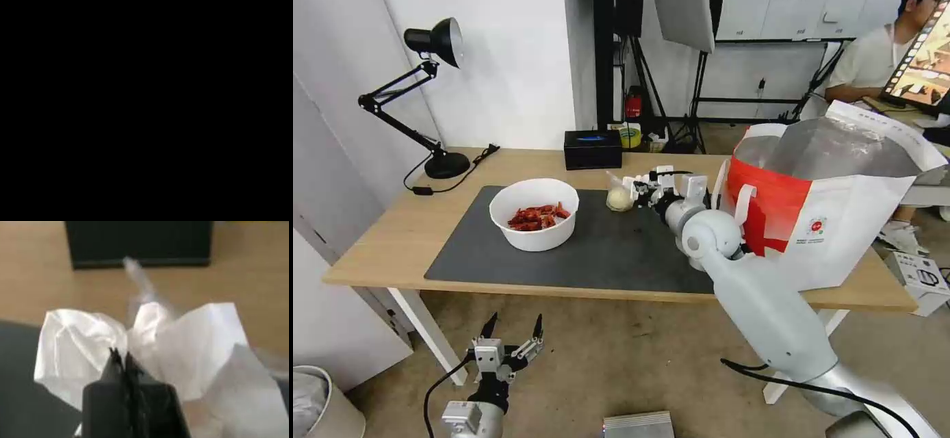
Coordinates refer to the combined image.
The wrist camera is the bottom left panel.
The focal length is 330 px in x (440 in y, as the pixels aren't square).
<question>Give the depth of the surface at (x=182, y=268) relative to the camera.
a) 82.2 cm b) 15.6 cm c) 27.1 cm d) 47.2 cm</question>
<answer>d</answer>
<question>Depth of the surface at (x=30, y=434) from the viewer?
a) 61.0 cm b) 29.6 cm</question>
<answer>b</answer>
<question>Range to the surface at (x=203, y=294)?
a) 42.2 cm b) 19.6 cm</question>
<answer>a</answer>
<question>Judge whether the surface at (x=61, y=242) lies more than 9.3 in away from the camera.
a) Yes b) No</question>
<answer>a</answer>
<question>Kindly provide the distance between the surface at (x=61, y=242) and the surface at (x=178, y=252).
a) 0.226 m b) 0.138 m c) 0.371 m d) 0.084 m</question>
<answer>a</answer>
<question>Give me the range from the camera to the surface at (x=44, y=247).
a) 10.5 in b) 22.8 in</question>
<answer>b</answer>
